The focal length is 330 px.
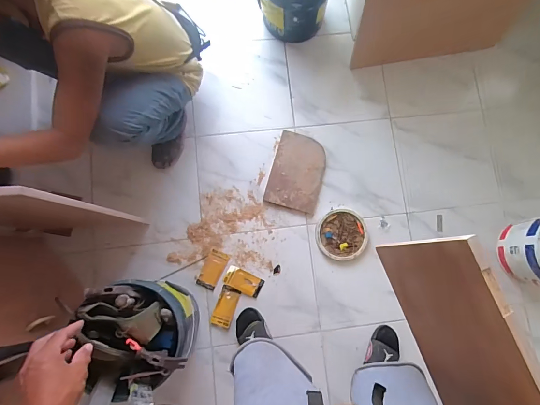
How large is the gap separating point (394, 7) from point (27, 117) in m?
1.395

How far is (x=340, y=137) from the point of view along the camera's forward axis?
125.7cm

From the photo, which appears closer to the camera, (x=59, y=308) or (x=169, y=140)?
(x=59, y=308)

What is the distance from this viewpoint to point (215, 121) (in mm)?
1299

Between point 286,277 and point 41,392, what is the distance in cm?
85.1

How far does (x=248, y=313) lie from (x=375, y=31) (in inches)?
42.19

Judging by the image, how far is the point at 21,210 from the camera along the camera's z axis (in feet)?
3.887

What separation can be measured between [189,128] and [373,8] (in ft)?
2.503

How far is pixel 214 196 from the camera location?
1.254 metres

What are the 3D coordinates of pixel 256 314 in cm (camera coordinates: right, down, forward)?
(-4.2, 38.3, 114.3)

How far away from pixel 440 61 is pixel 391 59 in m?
0.197

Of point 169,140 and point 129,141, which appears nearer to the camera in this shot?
point 129,141

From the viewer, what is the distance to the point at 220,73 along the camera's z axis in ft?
4.268

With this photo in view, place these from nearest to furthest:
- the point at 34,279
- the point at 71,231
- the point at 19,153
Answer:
the point at 19,153
the point at 34,279
the point at 71,231

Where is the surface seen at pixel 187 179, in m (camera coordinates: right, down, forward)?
(-0.296, -0.086, 1.255)

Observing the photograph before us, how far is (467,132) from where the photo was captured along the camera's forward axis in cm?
121.4

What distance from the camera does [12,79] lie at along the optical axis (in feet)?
4.440

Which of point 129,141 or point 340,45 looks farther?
point 340,45

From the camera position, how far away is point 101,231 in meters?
1.251

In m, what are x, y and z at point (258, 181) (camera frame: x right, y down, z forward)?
(-0.037, -0.079, 1.258)

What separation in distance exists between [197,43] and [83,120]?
490 millimetres

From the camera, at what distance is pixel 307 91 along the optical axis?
4.233 ft

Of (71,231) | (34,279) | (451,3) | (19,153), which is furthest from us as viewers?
(71,231)
